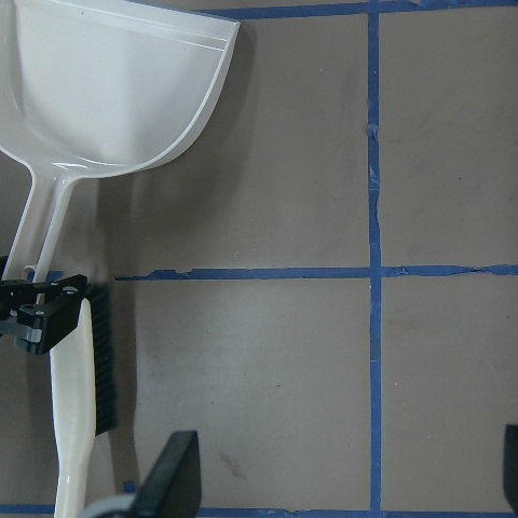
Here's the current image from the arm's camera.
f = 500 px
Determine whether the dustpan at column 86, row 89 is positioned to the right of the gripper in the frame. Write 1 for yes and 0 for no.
0

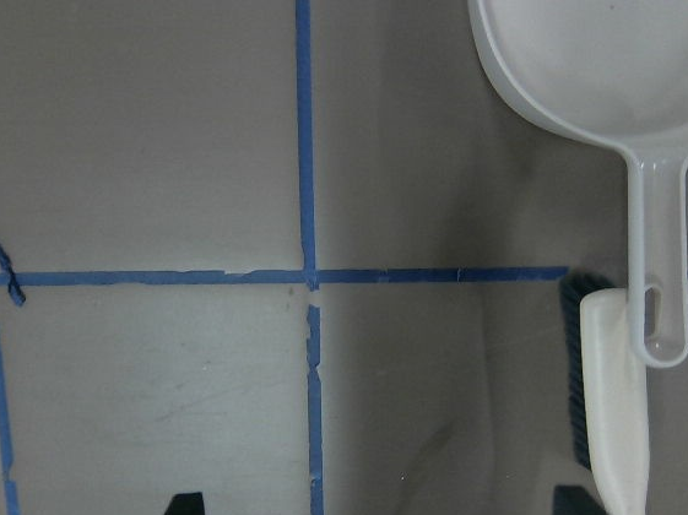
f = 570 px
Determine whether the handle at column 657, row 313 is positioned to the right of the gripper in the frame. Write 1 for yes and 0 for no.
1

